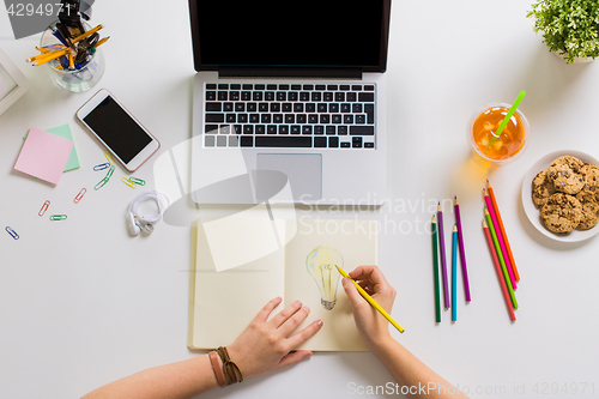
Q: the green colored pencil seen at (436, 270) how wide
A: It measures about 0.8 centimeters.
Q: the colored pencil seen at (461, 249) how wide
A: It measures about 0.6 centimeters.
Q: the orange colored pencil seen at (502, 230) how wide
A: It measures about 0.8 centimeters.
Q: How long would the laptop keyboard seen at (290, 115) be if I held it up to a ruler?
A: About 27.8 centimeters.
Q: How much length does the colored pencil seen at (461, 249) have?
A: It's about 17.0 centimeters long.
